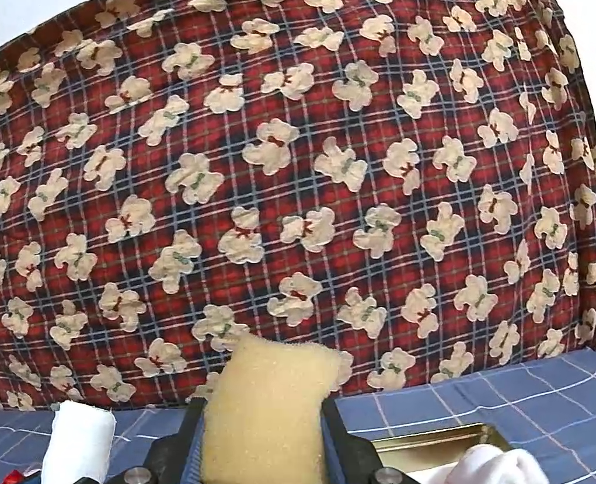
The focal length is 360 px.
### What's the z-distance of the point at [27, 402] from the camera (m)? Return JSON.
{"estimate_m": 0.48}

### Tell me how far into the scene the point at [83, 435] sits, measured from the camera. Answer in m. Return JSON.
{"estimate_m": 0.13}

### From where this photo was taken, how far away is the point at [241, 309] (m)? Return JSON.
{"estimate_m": 0.47}

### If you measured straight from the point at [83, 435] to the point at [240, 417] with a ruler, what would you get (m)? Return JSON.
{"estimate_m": 0.10}

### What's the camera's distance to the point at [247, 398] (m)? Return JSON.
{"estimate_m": 0.10}

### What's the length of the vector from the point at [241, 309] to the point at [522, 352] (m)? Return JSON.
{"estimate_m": 0.47}

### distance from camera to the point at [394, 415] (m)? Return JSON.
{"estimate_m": 0.41}

